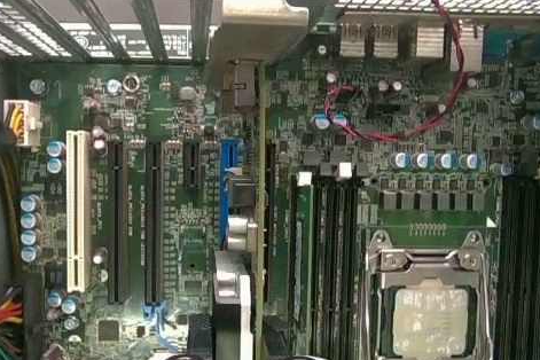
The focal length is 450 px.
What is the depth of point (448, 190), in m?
0.257
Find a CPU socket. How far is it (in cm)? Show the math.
Position in the image: (427, 319)
Edges: (365, 314), (487, 314)
Size in pixels = 487 - 365 = 122 px
Physical size ≈ 7.3 cm
Distance from the camera = focal length * physical size / size in pixels = 450 * 7.3 / 122 = 26.9 cm
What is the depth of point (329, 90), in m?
0.250
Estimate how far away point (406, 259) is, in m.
0.257
